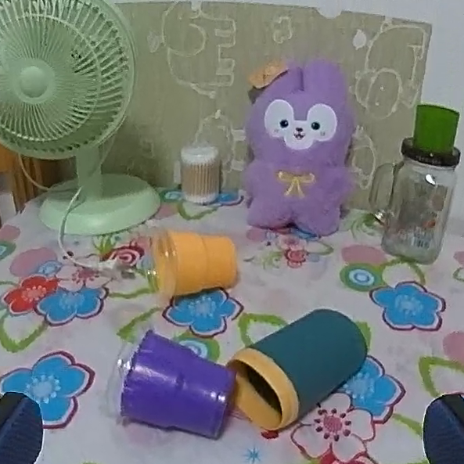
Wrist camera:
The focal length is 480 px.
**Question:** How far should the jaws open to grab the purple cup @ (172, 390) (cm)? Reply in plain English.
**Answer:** A grasp on the purple cup @ (172, 390) requires a jaw opening of about 7.7 centimetres.

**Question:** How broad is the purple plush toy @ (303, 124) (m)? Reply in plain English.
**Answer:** The estimated width of the purple plush toy @ (303, 124) is 0.128 metres.

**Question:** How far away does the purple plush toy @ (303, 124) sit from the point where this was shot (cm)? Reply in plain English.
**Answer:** The camera sees the purple plush toy @ (303, 124) at a depth of 57.9 centimetres.

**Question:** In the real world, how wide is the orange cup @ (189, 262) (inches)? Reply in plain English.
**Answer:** The orange cup @ (189, 262) is approximately 2.3 inches in width.

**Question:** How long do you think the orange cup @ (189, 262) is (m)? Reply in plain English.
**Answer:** The longest visible dimension of the orange cup @ (189, 262) is 0.090 metres.

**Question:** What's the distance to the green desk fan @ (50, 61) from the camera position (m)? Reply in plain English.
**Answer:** The distance from the camera to the green desk fan @ (50, 61) is 0.456 metres.

